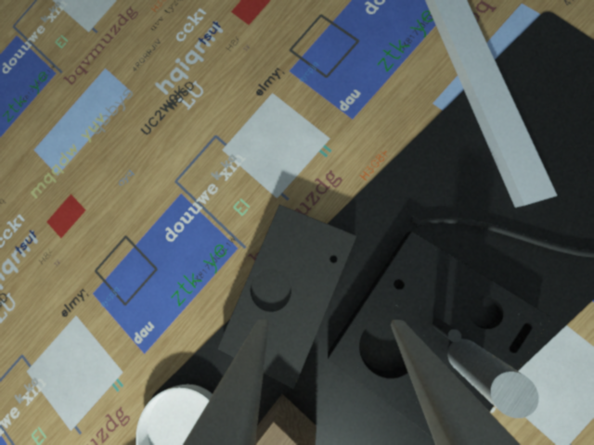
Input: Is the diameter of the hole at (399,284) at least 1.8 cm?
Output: no
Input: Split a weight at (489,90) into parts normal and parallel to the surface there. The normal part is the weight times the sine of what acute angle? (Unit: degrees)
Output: 90
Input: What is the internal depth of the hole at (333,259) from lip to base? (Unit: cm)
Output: 0.7
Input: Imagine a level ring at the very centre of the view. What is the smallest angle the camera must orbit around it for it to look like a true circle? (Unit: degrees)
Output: 9
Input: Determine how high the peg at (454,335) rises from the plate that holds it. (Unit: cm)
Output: 2.8
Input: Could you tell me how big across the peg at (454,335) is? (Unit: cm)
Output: 0.9
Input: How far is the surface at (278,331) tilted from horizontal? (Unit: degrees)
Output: 0
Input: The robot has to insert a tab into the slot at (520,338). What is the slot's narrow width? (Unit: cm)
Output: 0.7
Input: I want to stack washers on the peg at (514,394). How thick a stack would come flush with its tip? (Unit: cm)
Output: 5.6
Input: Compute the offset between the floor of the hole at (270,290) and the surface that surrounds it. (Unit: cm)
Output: 0.4
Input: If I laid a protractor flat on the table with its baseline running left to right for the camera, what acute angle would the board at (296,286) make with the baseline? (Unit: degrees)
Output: 67
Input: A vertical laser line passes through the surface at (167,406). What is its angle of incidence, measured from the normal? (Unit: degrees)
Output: 0
